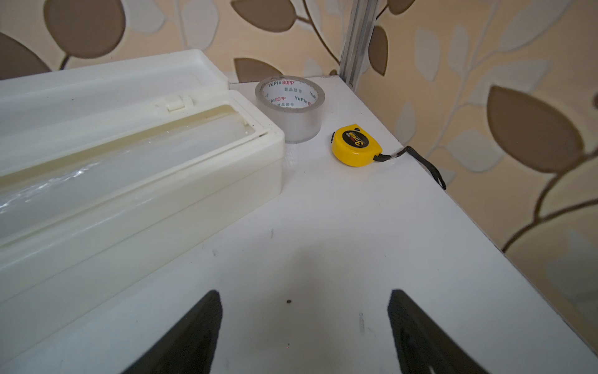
What lateral offset do the fingertips have to make up to be aligned with the yellow tape measure located at <356, 144>, in centimetres?
Answer: 6.9 cm to the right
Along the approach direction, how far is the yellow tape measure located at <356, 144> past the fingertips, in centimetres?
Answer: 20.5 cm
